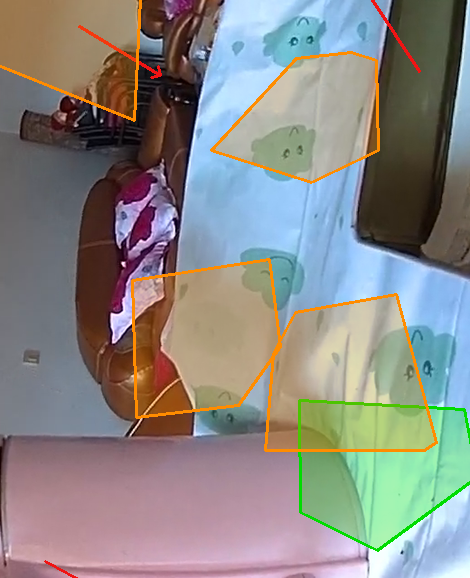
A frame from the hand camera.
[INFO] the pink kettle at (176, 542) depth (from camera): 0.3 meters
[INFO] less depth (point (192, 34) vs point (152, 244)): point (152, 244)
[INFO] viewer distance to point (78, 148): 4.6 meters
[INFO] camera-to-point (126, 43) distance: 4.3 meters
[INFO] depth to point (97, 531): 0.3 meters
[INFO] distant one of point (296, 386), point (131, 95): point (131, 95)
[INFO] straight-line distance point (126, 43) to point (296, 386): 4.5 meters
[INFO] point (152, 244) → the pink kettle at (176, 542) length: 2.5 meters
